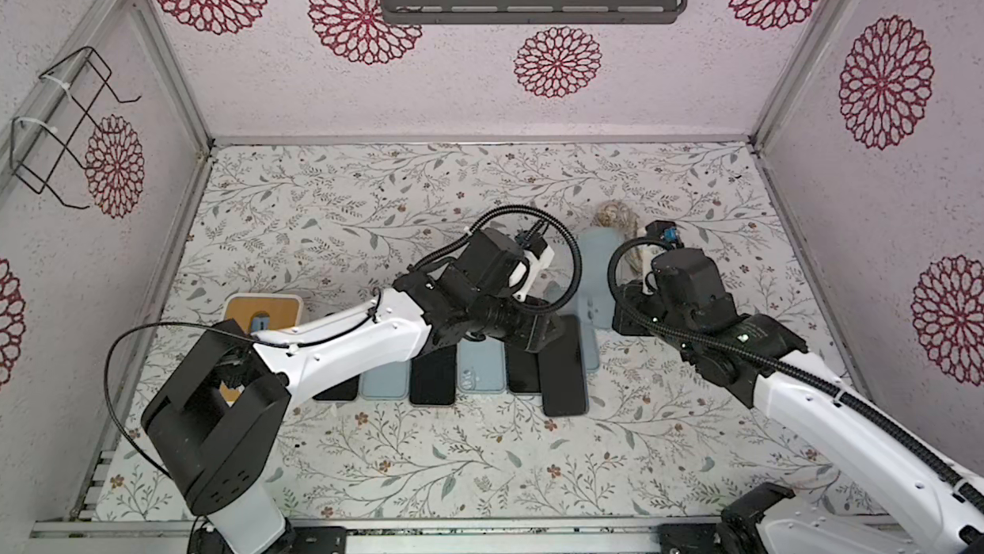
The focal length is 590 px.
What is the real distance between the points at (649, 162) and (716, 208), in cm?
16.2
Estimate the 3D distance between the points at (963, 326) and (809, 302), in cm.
22.3
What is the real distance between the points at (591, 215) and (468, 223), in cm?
23.4
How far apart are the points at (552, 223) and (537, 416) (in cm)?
37.3
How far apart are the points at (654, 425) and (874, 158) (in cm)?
56.7
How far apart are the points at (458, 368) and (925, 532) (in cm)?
59.0
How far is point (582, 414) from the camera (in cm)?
84.8
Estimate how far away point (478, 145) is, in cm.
123.5
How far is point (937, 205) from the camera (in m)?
0.836
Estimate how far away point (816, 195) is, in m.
1.117
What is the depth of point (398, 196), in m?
1.145
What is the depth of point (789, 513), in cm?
63.5
